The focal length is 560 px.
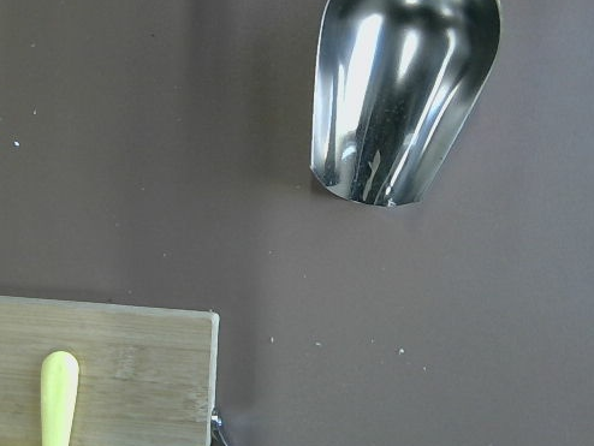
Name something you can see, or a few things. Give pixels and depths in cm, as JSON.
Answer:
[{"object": "metal scoop", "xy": [405, 75], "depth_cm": 31.3}]

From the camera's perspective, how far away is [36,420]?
1.136ft

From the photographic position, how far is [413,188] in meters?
0.330

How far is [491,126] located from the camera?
33.5 cm

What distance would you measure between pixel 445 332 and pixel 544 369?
0.063 metres

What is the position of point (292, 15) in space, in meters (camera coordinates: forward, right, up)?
(0.337, -0.003, 0.128)

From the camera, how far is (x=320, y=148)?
322mm

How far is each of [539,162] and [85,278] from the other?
29.0cm

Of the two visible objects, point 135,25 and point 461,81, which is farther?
point 135,25

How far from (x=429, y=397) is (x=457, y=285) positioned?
0.071 metres

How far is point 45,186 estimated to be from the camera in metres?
0.352

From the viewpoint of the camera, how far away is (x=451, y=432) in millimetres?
349

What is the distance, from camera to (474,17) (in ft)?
0.973

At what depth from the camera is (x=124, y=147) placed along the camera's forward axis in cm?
34.8

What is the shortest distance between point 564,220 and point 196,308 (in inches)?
9.10

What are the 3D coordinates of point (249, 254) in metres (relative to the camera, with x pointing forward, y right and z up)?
(0.348, -0.030, -0.019)

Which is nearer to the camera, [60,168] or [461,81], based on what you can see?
[461,81]
